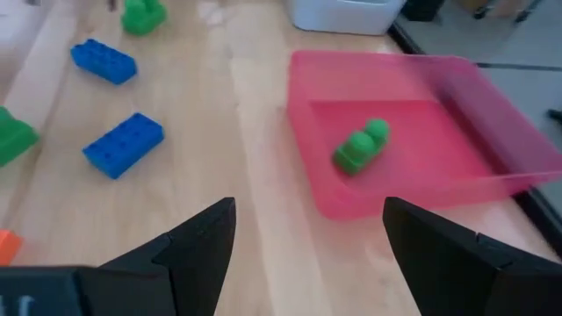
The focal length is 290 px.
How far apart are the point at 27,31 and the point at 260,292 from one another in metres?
0.410

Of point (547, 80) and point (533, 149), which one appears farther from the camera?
point (547, 80)

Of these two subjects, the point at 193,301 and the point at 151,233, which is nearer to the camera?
the point at 193,301

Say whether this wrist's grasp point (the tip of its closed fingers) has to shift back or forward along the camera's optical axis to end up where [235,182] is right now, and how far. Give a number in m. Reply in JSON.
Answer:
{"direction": "forward", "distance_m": 0.159}

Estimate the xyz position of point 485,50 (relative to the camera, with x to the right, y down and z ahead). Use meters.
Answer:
(1.658, -0.892, 2.299)

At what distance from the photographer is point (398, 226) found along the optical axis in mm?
95

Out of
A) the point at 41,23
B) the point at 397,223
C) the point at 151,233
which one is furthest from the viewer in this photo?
the point at 41,23

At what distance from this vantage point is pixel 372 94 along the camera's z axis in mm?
370

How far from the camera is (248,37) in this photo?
0.421 metres

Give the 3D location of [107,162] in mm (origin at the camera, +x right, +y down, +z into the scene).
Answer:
(-144, 2, 235)

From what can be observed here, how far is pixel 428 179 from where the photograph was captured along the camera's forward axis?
31.2 centimetres

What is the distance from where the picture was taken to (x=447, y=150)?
1.135ft

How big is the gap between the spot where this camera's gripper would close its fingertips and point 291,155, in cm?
19.2

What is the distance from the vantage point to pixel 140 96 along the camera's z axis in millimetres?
313

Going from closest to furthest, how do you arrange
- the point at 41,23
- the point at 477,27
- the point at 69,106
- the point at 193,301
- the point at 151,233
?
the point at 193,301
the point at 151,233
the point at 69,106
the point at 41,23
the point at 477,27

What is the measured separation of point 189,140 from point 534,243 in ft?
1.192

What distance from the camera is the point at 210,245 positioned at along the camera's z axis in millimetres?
79

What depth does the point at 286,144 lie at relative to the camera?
308 mm

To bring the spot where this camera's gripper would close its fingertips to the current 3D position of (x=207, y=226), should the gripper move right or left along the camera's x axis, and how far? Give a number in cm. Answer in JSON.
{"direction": "left", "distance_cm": 3.1}

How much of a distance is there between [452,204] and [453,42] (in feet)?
8.304

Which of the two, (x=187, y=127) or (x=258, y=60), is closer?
(x=187, y=127)

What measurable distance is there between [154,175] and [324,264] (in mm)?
168

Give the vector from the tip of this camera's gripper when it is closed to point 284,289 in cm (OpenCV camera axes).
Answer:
(-0.9, 8.1, 10.9)

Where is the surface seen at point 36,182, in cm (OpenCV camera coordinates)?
(-20.3, 1.8, 23.4)

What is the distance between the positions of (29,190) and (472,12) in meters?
3.518

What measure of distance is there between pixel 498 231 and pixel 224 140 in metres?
0.294

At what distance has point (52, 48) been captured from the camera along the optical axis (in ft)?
1.094
